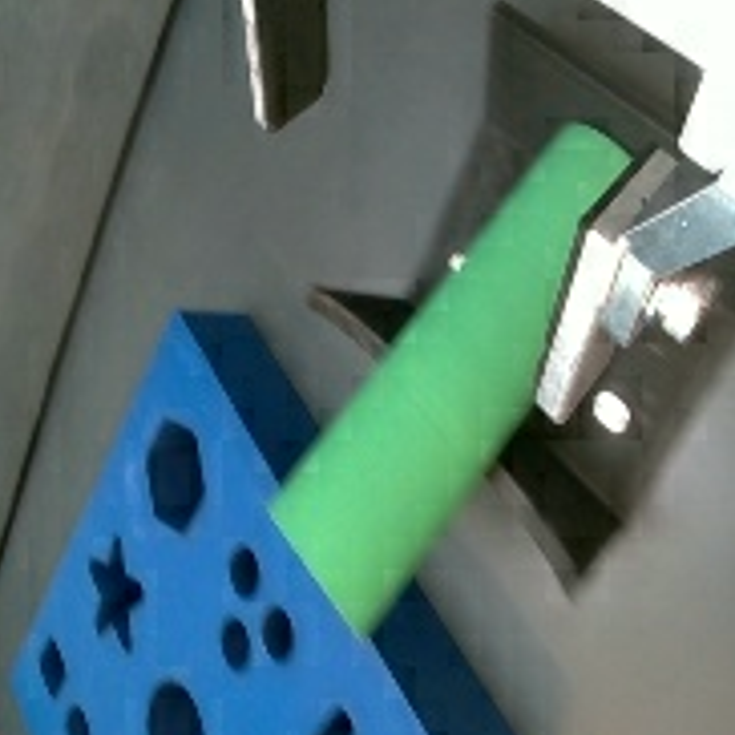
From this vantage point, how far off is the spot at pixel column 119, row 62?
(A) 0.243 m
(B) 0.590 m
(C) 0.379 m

(C) 0.379 m

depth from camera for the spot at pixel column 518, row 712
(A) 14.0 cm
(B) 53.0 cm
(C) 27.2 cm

(C) 27.2 cm

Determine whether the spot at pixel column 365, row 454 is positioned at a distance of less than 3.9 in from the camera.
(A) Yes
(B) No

(B) No

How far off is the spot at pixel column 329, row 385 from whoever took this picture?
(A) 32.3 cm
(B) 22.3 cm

(A) 32.3 cm

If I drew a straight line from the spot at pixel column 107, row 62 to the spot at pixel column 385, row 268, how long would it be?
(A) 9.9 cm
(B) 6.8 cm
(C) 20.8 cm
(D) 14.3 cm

(C) 20.8 cm

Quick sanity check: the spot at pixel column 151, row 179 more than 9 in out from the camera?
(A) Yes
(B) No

(A) Yes

